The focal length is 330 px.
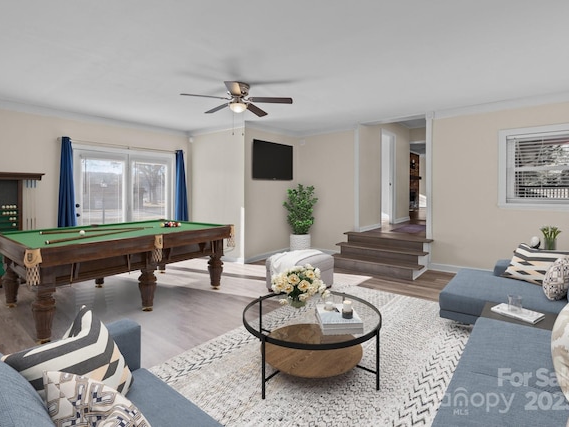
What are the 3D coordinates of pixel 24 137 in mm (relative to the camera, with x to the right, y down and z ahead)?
(-3881, -1134, 4919)

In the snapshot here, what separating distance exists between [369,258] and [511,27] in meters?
3.82

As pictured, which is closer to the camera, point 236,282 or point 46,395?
point 46,395

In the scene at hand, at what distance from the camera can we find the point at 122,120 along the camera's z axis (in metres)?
5.96

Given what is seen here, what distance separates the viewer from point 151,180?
6.64 metres

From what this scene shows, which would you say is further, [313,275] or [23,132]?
[23,132]

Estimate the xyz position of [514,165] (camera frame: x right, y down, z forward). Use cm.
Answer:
(341, -71, 496)

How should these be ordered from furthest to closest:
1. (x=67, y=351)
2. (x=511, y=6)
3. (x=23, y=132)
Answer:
(x=23, y=132), (x=511, y=6), (x=67, y=351)

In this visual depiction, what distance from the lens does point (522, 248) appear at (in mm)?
3626

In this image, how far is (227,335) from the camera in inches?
123

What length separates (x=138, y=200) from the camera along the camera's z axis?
21.2 ft

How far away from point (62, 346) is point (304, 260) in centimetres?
337

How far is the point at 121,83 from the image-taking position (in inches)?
158

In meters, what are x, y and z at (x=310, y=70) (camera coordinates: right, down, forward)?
(0.29, -1.58, 3.67)

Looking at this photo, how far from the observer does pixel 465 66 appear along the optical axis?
3.58 m

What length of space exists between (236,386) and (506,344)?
1.76 meters

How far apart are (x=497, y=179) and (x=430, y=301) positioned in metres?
2.33

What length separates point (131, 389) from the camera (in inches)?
60.4

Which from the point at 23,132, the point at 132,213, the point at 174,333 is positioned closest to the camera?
the point at 174,333

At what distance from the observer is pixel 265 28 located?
2739 mm

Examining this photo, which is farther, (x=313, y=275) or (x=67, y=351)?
(x=313, y=275)

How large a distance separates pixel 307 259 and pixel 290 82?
2.27 metres

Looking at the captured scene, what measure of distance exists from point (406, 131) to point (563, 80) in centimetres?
452
